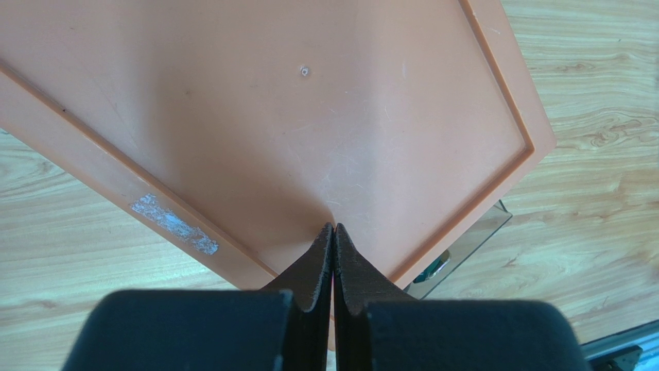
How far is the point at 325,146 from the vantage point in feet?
0.441

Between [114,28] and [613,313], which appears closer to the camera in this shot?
[114,28]

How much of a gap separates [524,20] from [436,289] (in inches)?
11.67

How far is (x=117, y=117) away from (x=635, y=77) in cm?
50.5

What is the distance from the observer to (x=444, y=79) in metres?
0.142

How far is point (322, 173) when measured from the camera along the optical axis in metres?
0.138

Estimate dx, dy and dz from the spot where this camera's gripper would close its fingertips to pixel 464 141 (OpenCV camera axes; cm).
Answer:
(6.2, -4.1, 0.6)

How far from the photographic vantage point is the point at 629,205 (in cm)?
46.4

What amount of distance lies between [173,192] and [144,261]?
197 mm

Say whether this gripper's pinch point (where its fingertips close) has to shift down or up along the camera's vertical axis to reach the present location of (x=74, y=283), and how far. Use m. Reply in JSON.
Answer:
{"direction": "down", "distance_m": 0.057}

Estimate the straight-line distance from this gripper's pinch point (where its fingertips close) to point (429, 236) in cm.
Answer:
5.2

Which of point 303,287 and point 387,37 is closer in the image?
point 303,287

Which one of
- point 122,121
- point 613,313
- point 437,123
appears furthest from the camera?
point 613,313

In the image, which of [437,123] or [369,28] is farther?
[437,123]

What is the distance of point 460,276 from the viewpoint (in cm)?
40.5

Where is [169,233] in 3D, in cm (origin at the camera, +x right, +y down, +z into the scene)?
(-5.9, 1.6, 12.0)

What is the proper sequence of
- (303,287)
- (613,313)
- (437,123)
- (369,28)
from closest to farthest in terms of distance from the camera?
(303,287), (369,28), (437,123), (613,313)

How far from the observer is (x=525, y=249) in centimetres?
42.6

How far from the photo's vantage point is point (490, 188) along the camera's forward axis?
169 millimetres

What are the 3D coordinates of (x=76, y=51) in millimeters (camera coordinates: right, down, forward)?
(-75, -40, 96)

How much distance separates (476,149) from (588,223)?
0.406 meters

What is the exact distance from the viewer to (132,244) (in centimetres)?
26.8

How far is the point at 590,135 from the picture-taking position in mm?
389

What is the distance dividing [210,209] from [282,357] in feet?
0.323

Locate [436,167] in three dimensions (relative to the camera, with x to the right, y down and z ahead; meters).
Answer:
(0.048, -0.010, 0.156)

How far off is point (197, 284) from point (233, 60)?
9.67 inches

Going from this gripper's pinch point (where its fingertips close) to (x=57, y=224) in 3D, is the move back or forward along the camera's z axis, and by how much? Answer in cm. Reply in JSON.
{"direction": "forward", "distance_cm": 9.6}
